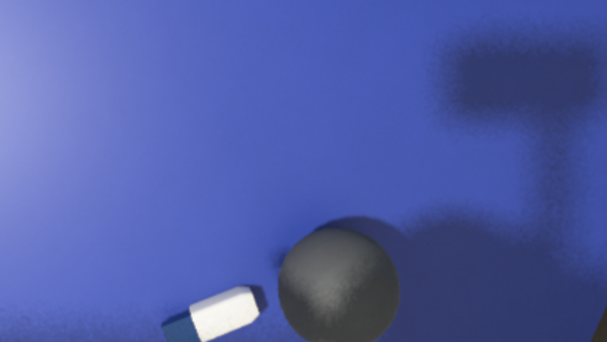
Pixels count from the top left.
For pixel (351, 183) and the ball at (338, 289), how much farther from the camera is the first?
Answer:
0.062 meters
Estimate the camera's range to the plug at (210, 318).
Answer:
0.273 meters
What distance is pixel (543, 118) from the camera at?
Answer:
0.335 meters
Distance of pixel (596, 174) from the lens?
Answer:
0.355 meters
